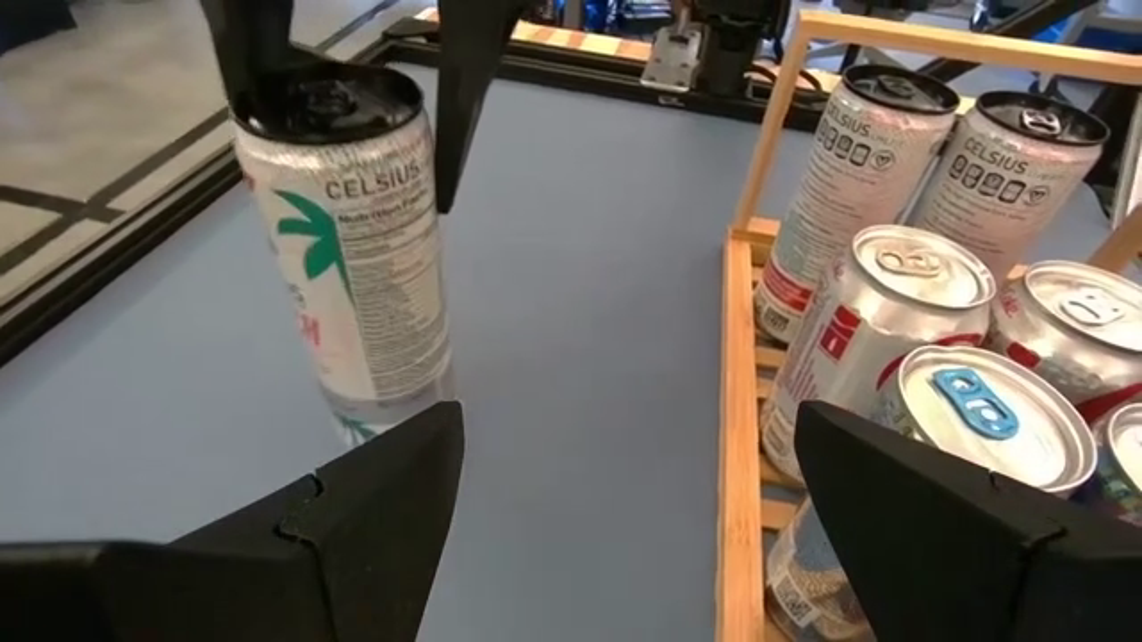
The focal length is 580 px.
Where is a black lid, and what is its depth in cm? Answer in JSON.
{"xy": [898, 88], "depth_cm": 28.4}
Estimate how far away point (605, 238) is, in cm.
45.4
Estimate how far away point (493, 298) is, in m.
0.390
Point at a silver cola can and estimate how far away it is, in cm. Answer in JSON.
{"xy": [905, 293], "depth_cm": 21.8}
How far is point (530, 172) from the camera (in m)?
0.516
